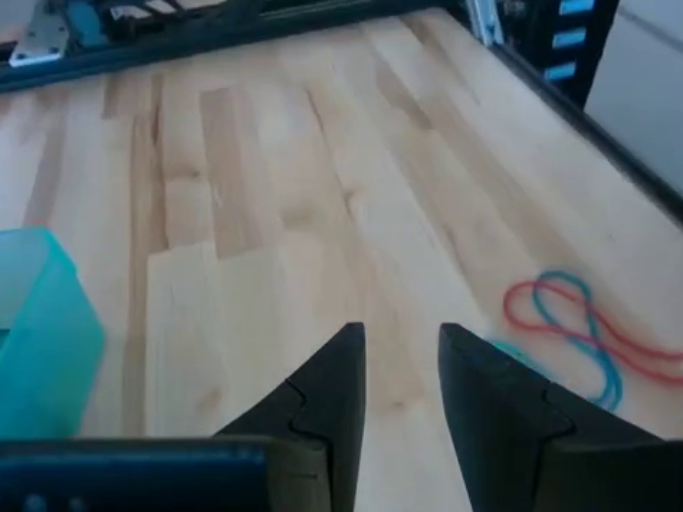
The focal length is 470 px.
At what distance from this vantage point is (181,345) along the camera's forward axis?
251mm

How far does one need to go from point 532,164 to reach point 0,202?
1.267 feet

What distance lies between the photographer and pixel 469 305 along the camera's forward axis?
24.9 cm

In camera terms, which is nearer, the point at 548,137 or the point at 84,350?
the point at 84,350

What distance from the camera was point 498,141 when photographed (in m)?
0.343

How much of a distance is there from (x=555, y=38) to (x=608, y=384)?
1.550ft

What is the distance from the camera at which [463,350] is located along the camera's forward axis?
88 mm

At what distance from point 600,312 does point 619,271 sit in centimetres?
3.4

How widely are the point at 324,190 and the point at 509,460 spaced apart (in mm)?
270

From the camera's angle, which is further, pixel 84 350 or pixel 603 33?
pixel 603 33

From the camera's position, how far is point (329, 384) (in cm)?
7.3

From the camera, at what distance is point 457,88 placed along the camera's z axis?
39.6 centimetres

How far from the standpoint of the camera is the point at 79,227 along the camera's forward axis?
32.2cm

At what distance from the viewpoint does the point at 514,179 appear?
314mm

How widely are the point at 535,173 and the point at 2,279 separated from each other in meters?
0.322

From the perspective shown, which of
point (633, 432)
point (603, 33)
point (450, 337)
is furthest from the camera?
point (603, 33)

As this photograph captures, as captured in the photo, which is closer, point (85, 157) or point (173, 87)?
point (85, 157)

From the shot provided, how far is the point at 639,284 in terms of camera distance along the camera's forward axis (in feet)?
0.811

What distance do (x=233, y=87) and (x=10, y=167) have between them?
19.2 centimetres

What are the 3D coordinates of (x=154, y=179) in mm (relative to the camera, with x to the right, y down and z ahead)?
(-138, -57, 350)

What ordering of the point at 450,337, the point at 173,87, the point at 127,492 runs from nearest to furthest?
the point at 127,492 → the point at 450,337 → the point at 173,87

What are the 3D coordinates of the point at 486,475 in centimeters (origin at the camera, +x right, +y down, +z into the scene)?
(2.4, 3.7, 7.6)

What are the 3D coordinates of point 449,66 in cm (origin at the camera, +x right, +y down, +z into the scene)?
(9.9, -17.2, 42.1)
